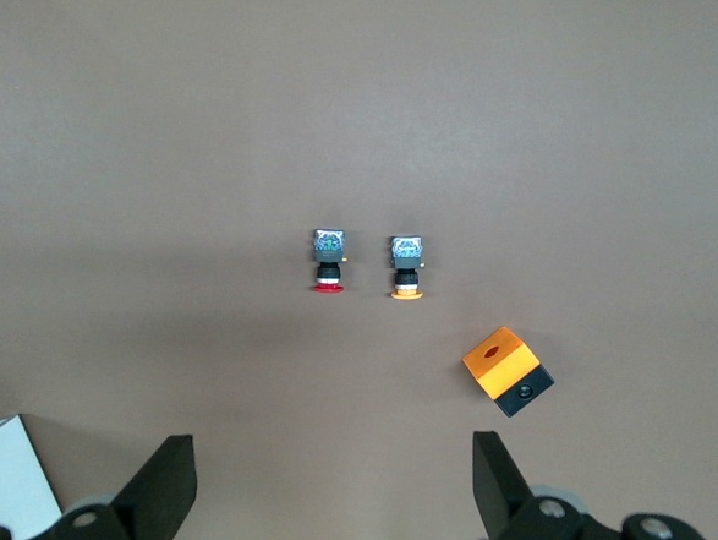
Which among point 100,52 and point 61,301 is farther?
point 61,301

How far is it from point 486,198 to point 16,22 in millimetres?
588

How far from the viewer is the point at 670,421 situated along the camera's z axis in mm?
649

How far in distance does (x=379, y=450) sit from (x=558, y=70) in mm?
538

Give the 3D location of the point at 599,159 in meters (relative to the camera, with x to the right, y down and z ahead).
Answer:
(0.302, -0.138, 0.586)

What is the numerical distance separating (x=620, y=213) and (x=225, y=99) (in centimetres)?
51.2

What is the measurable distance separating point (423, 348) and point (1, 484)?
53.4cm

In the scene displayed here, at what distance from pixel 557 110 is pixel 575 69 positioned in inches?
2.08

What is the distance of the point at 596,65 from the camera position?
1.857 ft

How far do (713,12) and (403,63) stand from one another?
1.244ft

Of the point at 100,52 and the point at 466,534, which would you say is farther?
the point at 466,534

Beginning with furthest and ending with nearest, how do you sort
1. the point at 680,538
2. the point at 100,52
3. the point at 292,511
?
the point at 292,511
the point at 100,52
the point at 680,538

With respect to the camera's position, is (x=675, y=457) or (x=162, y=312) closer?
(x=162, y=312)

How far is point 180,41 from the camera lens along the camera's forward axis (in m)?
0.551

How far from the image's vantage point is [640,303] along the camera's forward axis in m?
0.619

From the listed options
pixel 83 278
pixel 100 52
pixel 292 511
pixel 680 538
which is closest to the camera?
pixel 680 538

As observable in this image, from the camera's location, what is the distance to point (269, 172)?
0.579 metres

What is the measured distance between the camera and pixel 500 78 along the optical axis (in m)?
0.566

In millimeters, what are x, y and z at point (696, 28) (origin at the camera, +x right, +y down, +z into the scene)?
(408, -291, 561)

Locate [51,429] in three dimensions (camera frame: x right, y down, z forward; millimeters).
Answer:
(-407, 211, 627)

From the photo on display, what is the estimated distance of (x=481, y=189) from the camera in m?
0.588

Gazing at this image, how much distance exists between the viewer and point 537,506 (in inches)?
4.26

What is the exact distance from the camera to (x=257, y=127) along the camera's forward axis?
57.0 centimetres
